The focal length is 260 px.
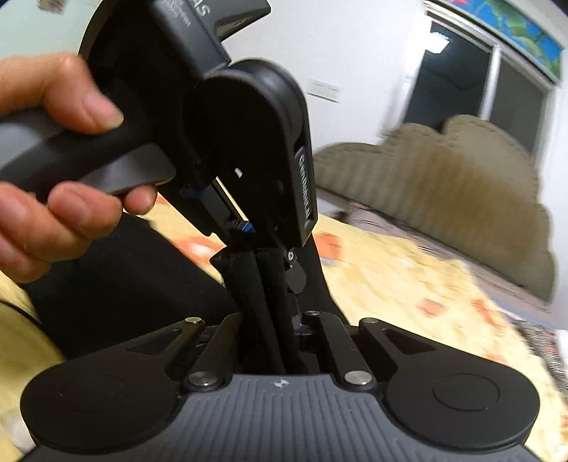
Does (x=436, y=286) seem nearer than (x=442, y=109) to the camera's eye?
Yes

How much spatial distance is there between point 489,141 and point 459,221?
0.51 m

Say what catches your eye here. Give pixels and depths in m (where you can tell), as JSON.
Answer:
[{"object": "dark window", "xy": [472, 78]}, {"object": "olive scalloped headboard", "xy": [444, 185], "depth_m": 1.204}, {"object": "pants", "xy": [136, 284]}]

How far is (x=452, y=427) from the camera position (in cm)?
3.7

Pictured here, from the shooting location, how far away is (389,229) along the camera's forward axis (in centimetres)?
105.1

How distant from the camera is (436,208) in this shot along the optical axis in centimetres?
124.6

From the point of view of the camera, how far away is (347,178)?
52.23 inches

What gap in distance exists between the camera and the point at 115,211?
3.29 inches

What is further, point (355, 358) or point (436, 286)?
point (436, 286)

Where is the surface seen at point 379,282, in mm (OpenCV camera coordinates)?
(169, 73, 455)

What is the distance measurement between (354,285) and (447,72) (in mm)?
1545

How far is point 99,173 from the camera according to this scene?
0.07m

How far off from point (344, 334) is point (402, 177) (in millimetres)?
1358

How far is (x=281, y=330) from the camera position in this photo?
0.09 meters

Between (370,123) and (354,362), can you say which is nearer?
(354,362)

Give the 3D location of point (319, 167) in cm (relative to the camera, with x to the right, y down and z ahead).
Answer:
(18.0, -38.8, 134.8)

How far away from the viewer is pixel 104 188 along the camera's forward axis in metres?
0.08

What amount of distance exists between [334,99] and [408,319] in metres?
1.28
